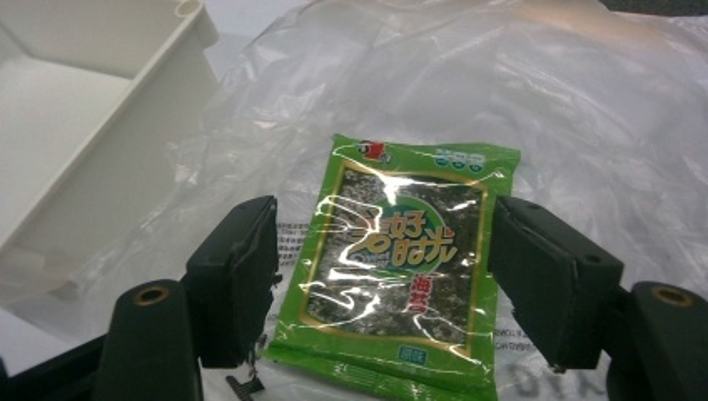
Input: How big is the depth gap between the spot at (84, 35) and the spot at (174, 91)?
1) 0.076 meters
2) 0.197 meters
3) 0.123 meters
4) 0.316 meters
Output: 1)
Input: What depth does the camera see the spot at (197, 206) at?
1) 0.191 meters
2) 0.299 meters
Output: 1)
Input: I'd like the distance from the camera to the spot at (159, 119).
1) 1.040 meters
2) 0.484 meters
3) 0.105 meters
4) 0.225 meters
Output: 4)
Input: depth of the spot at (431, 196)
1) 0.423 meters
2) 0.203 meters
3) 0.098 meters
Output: 2)
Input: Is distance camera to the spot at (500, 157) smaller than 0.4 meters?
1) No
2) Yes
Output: 2)
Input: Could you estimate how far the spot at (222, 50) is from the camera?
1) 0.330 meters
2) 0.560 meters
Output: 1)
